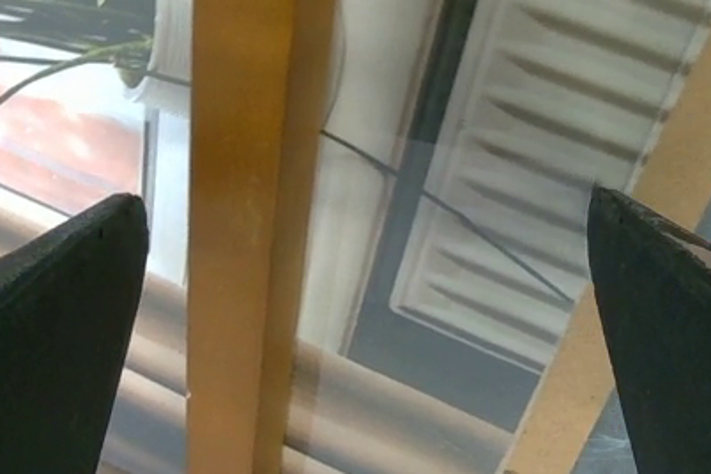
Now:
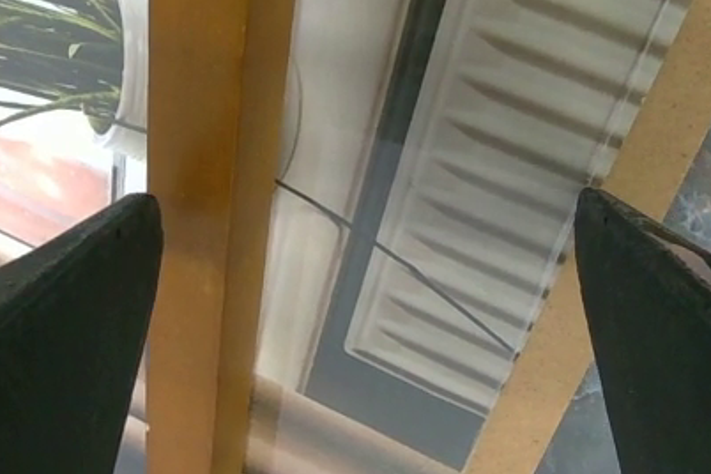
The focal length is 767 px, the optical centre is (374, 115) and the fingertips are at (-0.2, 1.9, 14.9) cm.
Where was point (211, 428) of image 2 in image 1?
[255, 399]
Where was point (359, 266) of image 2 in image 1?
[405, 219]
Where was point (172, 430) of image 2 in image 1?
[214, 401]
